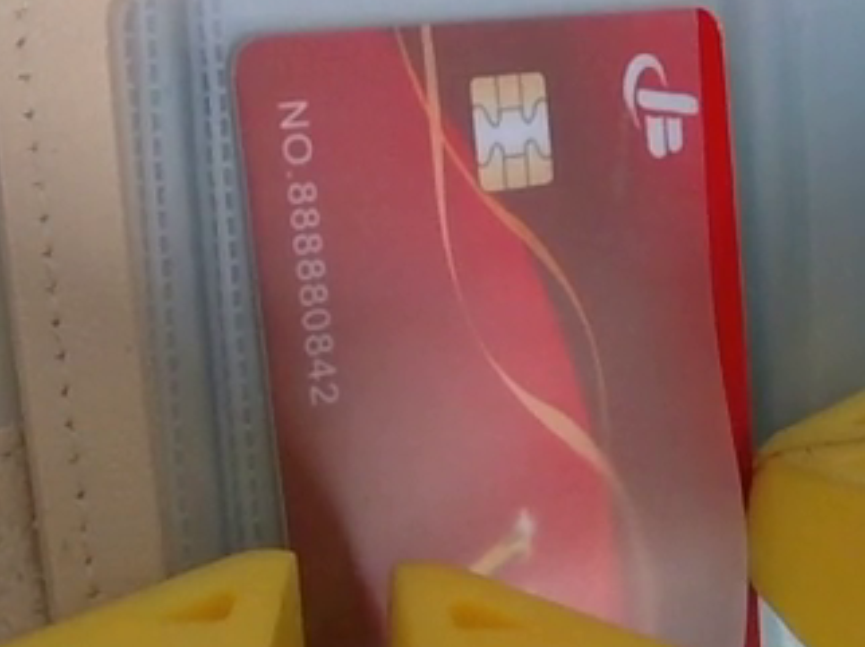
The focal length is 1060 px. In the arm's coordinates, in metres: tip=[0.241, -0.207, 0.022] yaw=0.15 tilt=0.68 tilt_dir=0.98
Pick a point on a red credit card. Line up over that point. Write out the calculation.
Red credit card: pixel (495, 202)
Where the gripper would land: (337, 604)
Gap right in the picture ≈ 0.015 m
Gap up in the picture ≈ 0.036 m
Picture right, in the arm's axes = (cos(yaw), sin(yaw)) = (cos(0.15), sin(0.15)) = (0.989, 0.149)
Picture up, in the arm's axes = (-sin(yaw), cos(yaw)) = (-0.149, 0.989)
Move = gap right × picture right + gap up × picture up = 0.015 × (0.989, 0.149) + 0.036 × (-0.149, 0.989) = (0.009, 0.038) m
New position = tip + move = (0.241, -0.207) + (0.009, 0.038) = (0.250, -0.169) m
Length of the move = √(0.009² + 0.038²) = 0.039 m
Already lined up (within 0.02 m)? 0.039 ≥ 0.02, so no
